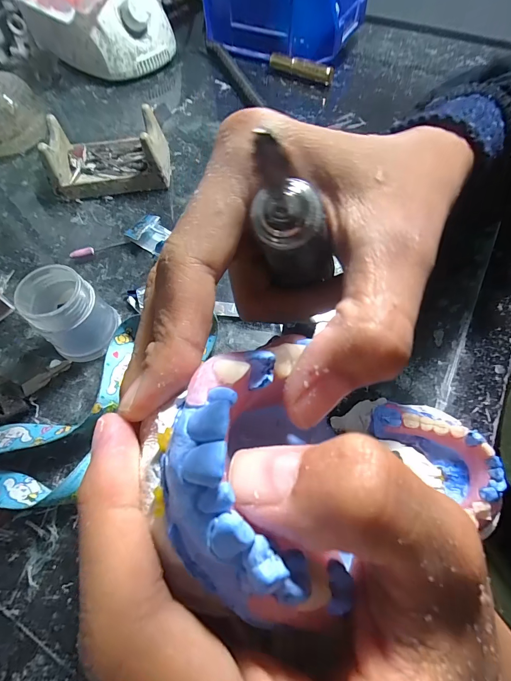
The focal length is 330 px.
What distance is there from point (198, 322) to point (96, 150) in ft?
1.03

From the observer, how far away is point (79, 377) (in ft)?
0.71

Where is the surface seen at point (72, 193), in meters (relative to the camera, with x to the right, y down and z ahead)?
(-0.161, -0.129, 0.290)

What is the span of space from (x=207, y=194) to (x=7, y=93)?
1.201 feet

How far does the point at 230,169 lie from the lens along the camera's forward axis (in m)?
0.08

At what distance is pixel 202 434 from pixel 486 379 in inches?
8.46

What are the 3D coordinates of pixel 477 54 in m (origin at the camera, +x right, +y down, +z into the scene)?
(0.262, -0.339, 0.387)

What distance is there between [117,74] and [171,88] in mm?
59

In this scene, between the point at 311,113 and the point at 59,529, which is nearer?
the point at 59,529

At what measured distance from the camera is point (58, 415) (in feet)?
0.67

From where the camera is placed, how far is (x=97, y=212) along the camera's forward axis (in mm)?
285

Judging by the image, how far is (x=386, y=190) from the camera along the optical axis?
0.309 ft

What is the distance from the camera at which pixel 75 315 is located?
18.8cm

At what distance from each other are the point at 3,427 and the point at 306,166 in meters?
0.22

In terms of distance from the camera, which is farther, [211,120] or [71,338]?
[211,120]

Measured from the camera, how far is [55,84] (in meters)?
0.46

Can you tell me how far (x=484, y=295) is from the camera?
24.1 centimetres

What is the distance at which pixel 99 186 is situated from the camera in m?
0.29

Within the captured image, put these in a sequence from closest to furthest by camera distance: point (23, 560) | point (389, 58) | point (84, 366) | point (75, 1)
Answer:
point (23, 560)
point (84, 366)
point (75, 1)
point (389, 58)

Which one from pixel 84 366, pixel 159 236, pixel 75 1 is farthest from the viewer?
pixel 75 1

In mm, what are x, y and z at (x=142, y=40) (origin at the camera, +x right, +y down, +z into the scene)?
(-125, -330, 359)

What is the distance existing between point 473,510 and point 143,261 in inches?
10.05

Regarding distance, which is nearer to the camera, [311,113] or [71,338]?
[71,338]
